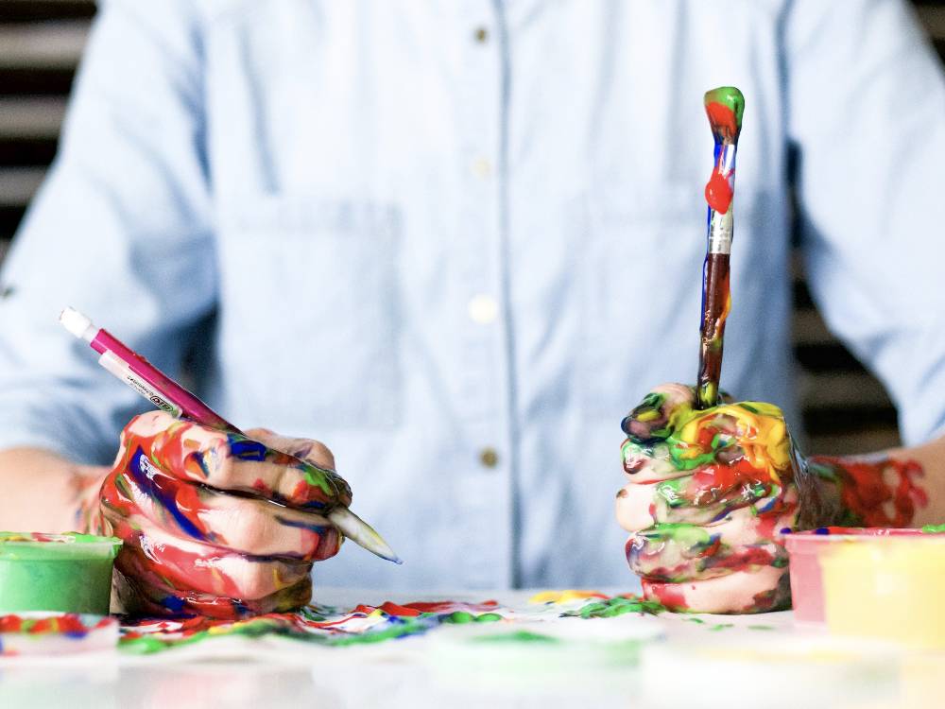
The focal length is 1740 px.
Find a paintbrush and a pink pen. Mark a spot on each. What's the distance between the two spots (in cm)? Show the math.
Paintbrush: pixel (718, 236), depth ≈ 64.1 cm
Pink pen: pixel (193, 410), depth ≈ 64.0 cm
Gap across the image ≈ 20.4 cm
Depth gap = 64.1 - 64.0 = 0.1 cm
Straight-line distance = √(gap across the image² + depth gap²) = √(20.4² + 0.1²) = 20.4 cm
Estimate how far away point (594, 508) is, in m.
0.903
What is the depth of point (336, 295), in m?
0.912
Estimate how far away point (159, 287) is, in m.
0.918
